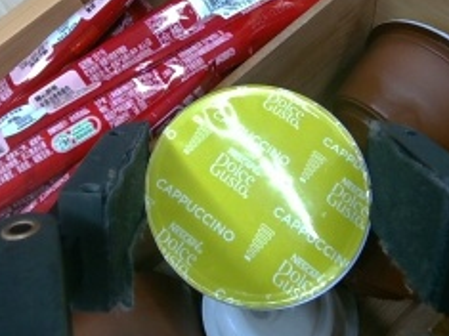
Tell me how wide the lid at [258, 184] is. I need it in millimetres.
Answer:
46 mm
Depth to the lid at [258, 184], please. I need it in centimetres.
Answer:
8.4 cm
